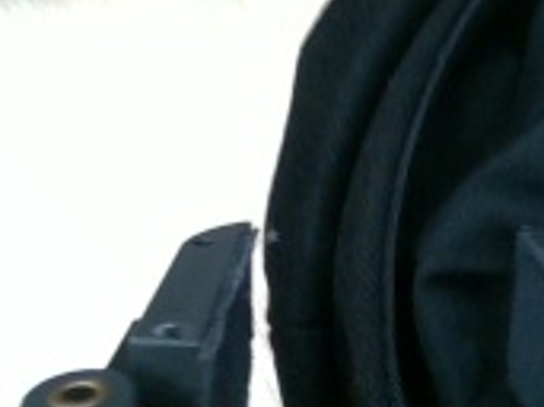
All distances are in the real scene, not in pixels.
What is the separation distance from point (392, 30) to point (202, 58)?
0.127 m

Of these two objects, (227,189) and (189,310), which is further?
(227,189)

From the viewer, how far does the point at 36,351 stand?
0.635ft

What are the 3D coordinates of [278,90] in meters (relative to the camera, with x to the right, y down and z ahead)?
(0.002, -0.038, 0.234)

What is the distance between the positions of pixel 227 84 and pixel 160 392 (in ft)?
0.584

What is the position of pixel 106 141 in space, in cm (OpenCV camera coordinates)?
(-5.4, -2.0, 23.3)

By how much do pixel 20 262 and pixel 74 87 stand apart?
2.75 inches

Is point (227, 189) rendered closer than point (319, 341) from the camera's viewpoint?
No

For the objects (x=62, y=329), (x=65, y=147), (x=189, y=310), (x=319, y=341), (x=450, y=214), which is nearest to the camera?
(x=189, y=310)

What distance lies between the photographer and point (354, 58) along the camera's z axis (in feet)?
0.438

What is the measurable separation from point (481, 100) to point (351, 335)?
49mm

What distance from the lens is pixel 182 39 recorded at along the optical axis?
25.5 centimetres

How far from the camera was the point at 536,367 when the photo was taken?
0.265 feet

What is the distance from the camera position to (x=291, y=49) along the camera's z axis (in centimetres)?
24.3

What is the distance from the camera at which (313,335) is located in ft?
0.412

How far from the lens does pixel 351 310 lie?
116 millimetres

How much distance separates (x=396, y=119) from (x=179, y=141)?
0.119 metres

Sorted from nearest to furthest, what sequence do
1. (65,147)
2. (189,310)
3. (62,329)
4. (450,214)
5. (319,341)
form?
(189,310)
(450,214)
(319,341)
(62,329)
(65,147)

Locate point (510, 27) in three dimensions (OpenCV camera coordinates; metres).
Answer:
(0.045, -0.033, 0.130)

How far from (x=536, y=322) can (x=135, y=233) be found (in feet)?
0.488

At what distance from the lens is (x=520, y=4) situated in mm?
132

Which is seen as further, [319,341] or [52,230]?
[52,230]

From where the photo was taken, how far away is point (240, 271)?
3.61 inches
